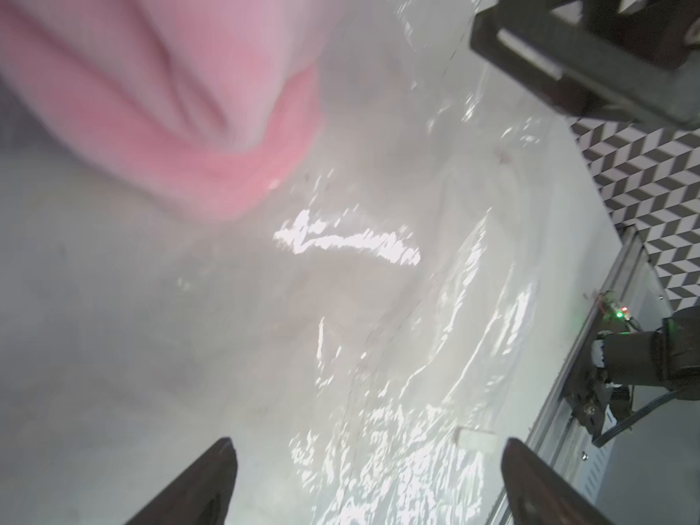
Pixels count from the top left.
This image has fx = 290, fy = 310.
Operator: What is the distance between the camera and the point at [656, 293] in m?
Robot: 0.564
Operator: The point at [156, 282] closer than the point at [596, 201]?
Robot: Yep.
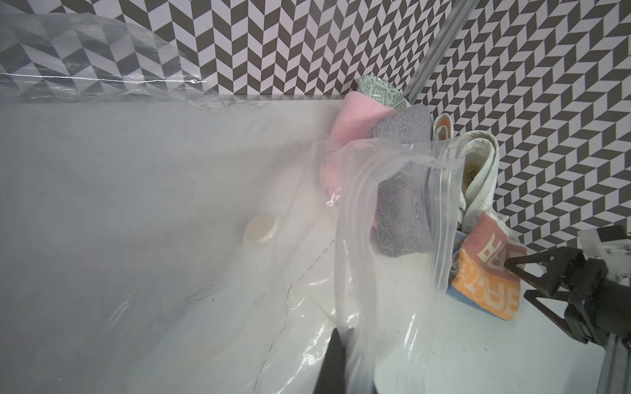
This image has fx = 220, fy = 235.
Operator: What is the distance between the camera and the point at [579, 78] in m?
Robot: 0.428
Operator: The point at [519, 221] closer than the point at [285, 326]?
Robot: Nope.
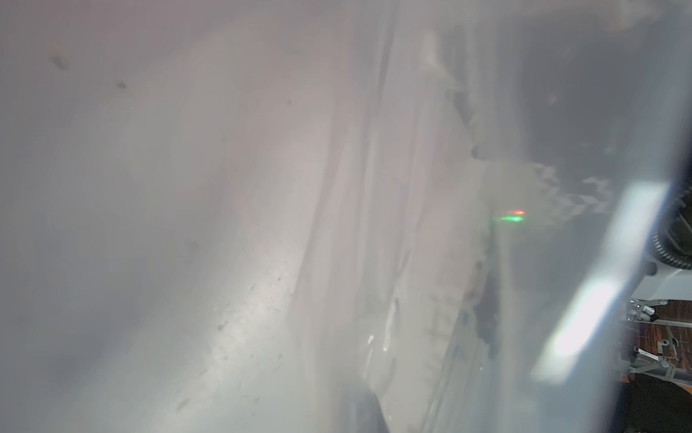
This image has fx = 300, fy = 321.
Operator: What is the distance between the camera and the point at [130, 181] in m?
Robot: 0.115
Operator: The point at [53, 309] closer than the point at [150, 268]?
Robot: Yep.
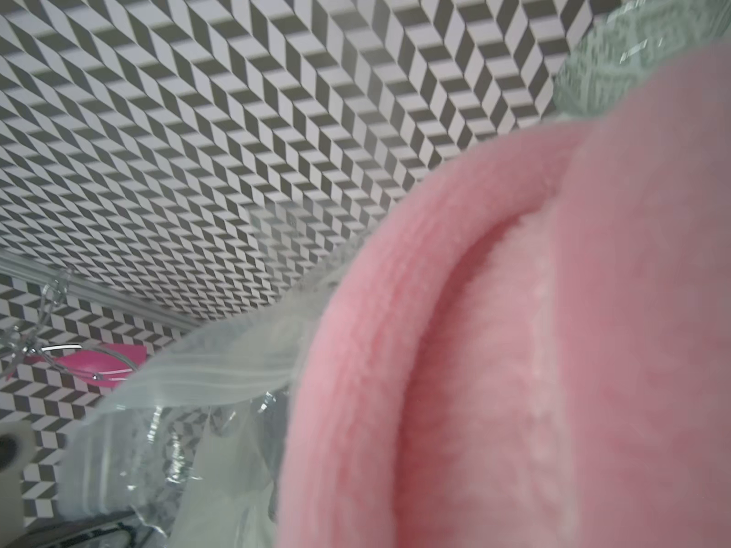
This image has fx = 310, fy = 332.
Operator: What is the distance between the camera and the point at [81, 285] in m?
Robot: 0.660
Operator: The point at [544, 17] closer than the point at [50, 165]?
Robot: Yep.
